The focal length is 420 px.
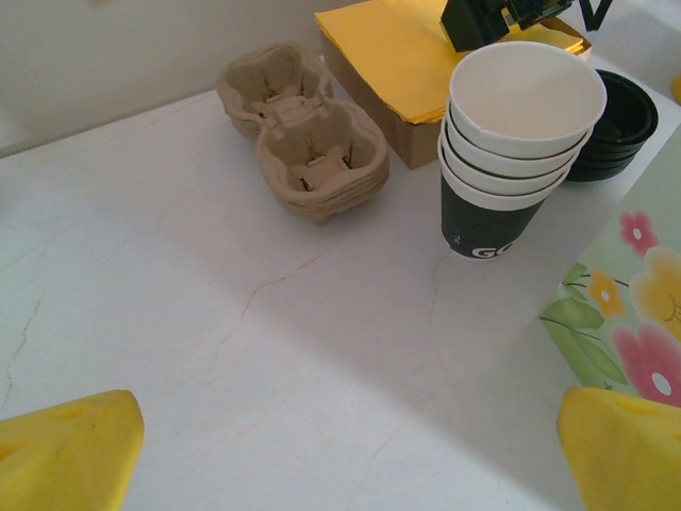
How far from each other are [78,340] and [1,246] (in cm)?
16.1

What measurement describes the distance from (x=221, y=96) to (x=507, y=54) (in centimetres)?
26.8

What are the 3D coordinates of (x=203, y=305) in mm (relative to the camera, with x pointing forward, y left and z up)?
(373, 123, -45)

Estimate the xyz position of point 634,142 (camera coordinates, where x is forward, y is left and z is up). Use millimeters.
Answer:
(338, -240, 92)

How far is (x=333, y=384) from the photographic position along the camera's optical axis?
32.6cm

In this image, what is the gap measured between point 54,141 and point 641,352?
0.65m

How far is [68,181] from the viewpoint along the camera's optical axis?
1.542 feet

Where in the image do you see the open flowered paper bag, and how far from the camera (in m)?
(629, 309), 0.224 m

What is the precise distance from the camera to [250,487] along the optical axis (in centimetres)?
29.6

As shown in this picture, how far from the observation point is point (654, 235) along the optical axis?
0.620 feet

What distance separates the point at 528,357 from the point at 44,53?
0.57 metres

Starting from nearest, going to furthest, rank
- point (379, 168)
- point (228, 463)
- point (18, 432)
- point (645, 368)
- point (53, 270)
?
point (18, 432) → point (645, 368) → point (228, 463) → point (379, 168) → point (53, 270)

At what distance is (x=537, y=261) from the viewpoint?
360mm

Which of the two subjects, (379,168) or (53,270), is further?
(53,270)

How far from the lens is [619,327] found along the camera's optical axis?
0.778 feet

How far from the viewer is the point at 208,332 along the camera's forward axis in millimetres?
359

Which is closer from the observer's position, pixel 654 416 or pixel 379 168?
pixel 654 416

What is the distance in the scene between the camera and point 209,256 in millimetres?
399
